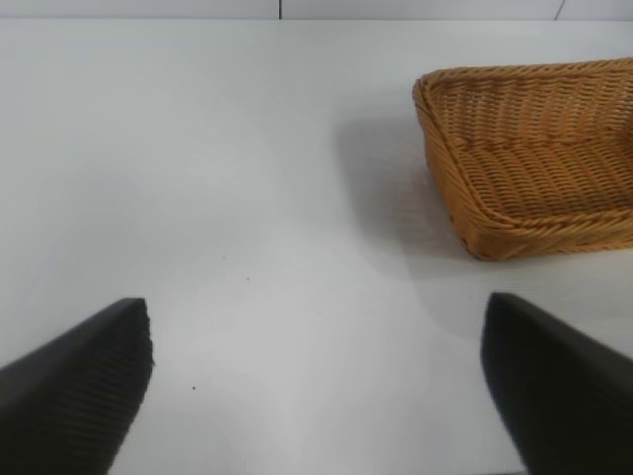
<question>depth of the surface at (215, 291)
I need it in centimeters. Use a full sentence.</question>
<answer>Judging by eye, the surface at (215, 291) is 41.5 cm from the camera.</answer>
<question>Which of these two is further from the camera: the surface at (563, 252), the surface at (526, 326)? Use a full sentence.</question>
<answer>Comparing how far the surface at (563, 252) and the surface at (526, 326) are from the camera, the farther is the surface at (563, 252).</answer>
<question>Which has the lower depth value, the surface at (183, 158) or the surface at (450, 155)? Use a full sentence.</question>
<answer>Measured from the camera, the closer of the surface at (183, 158) and the surface at (450, 155) is the surface at (450, 155).</answer>
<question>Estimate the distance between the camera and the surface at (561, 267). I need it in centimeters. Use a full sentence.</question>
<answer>The z-distance from the camera to the surface at (561, 267) is 45.3 cm.</answer>
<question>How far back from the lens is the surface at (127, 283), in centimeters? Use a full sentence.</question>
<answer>The surface at (127, 283) appears at a camera distance of 41.6 cm.</answer>
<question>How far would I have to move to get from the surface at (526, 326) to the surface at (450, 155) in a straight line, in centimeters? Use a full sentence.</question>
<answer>Measured in 3D, the distance from the surface at (526, 326) to the surface at (450, 155) is 32.6 cm.</answer>
